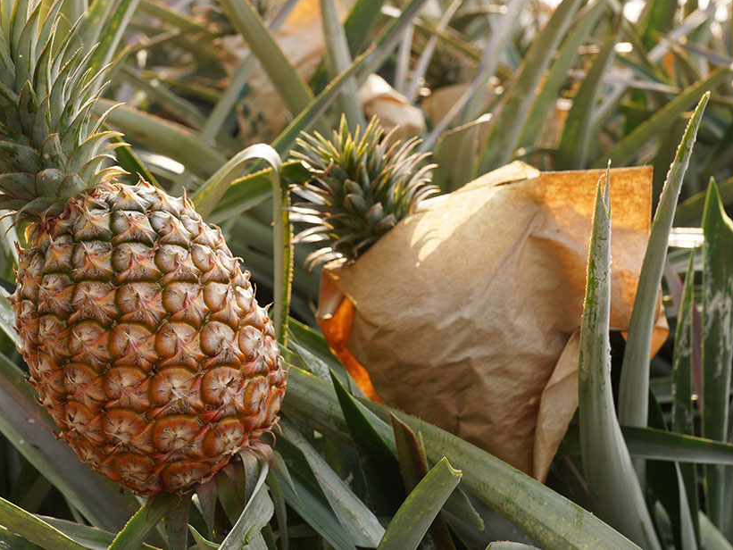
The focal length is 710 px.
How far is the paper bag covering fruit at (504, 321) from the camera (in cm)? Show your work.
Endpoints: (317, 317), (632, 317)
Actual span ≈ 27.9 cm
Apparent span = 632 - 317 = 315 px
Distance from the camera = focal length × actual span / apparent span = 710 × 27.9 / 315 = 62.9 cm
